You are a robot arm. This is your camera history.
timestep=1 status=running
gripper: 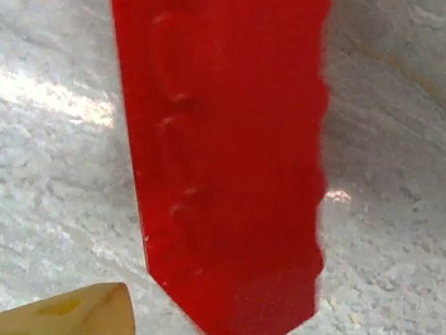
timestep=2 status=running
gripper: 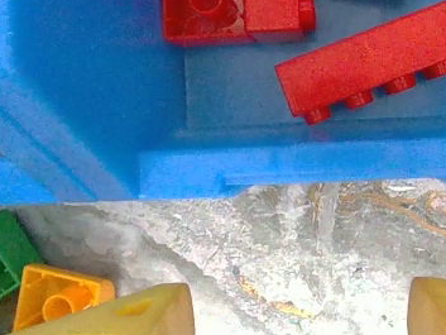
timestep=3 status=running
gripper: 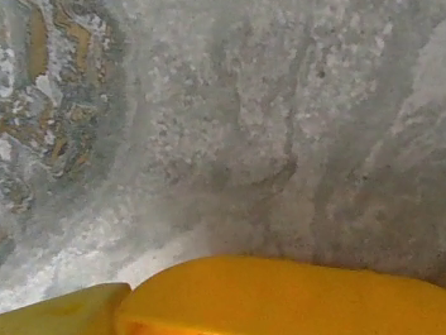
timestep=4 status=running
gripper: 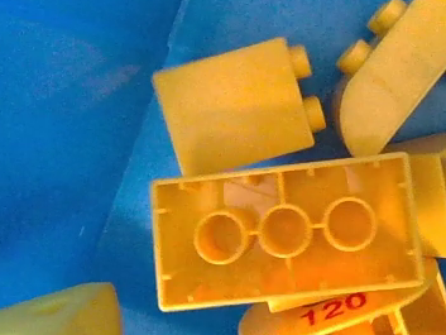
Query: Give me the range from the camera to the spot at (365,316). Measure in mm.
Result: Approximately 123 millimeters.
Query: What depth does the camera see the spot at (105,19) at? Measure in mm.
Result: Approximately 115 millimeters.
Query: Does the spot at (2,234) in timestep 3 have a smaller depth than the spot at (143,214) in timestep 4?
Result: Yep.
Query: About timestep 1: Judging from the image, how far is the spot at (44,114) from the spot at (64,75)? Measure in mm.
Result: Approximately 10 millimeters.
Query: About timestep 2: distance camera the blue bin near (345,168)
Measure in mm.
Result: Approximately 146 millimeters.
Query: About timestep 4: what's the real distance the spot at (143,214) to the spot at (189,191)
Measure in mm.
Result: Approximately 60 millimeters.
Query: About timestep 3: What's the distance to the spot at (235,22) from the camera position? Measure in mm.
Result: Approximately 80 millimeters.
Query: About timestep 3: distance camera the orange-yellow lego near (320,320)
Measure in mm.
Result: Approximately 79 millimeters.
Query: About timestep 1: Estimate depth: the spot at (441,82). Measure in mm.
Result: Approximately 92 millimeters.
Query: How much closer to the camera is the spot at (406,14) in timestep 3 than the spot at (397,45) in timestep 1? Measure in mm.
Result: 20 millimeters.
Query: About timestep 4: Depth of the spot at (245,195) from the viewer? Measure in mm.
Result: Approximately 121 millimeters.
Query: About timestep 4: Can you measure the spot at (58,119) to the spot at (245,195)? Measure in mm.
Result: Approximately 46 millimeters.
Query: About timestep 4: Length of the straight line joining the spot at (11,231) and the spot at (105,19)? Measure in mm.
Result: Approximately 51 millimeters.
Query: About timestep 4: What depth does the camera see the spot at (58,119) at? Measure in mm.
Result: Approximately 114 millimeters.
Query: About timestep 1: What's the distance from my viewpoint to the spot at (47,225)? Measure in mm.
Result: Approximately 121 millimeters.
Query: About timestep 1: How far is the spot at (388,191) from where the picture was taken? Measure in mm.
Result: Approximately 105 millimeters.
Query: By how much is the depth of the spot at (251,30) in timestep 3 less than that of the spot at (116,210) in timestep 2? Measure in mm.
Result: 144 millimeters.
